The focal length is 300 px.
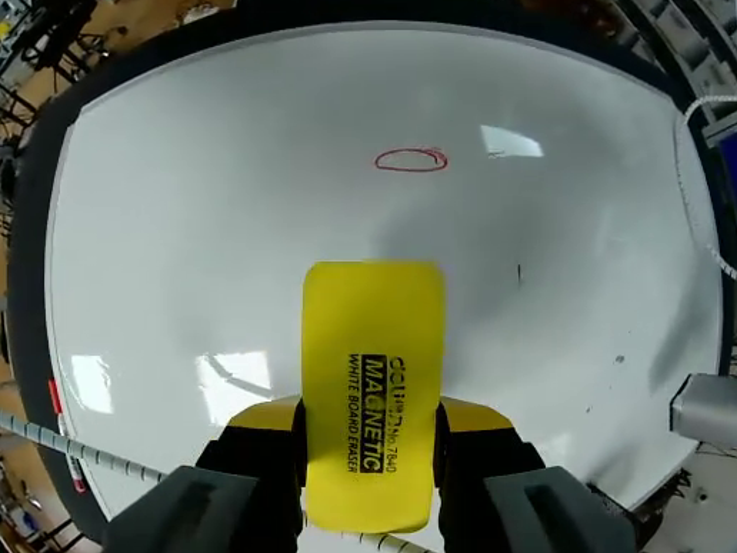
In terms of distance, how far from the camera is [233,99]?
198 millimetres

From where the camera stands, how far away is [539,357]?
19.3cm

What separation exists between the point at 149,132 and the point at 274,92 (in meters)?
0.124

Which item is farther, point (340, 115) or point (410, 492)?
point (340, 115)

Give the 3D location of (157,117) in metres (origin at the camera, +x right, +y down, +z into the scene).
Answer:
(-0.192, -0.143, 0.195)

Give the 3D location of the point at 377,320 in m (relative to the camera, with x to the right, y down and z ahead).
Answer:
(0.003, 0.014, 0.093)

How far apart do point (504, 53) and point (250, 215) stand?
27.4 cm

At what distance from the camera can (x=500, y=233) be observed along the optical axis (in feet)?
0.649

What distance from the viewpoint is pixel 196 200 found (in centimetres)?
19.2

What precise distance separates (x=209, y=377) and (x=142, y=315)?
0.075 m

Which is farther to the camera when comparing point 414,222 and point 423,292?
point 414,222

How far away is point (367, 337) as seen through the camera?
0.092 m

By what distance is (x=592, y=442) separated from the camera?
0.190 metres

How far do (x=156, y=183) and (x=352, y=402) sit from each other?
0.744 ft

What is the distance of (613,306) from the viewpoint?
19.8 cm

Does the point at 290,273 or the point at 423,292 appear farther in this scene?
the point at 290,273

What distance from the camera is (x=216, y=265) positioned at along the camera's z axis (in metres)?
0.190

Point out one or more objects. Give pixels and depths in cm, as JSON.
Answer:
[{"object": "eraser", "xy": [370, 379], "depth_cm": 9.0}]
